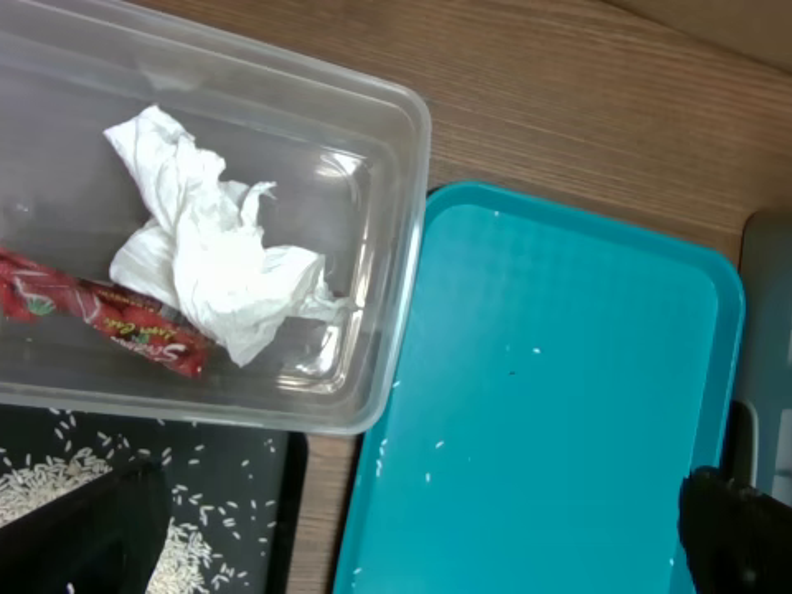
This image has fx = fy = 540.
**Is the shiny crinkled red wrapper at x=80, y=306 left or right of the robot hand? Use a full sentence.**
Relative to my fingers, the shiny crinkled red wrapper at x=80, y=306 is on my left.

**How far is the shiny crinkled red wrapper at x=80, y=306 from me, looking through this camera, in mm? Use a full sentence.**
Seen from the camera, the shiny crinkled red wrapper at x=80, y=306 lies at a depth of 296 mm.

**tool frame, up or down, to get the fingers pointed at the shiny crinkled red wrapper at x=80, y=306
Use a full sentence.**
To aim directly at the shiny crinkled red wrapper at x=80, y=306, the end effector must shift, in its own frame, down.

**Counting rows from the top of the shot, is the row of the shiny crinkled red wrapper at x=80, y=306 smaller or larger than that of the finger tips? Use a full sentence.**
The row number is smaller for the shiny crinkled red wrapper at x=80, y=306.

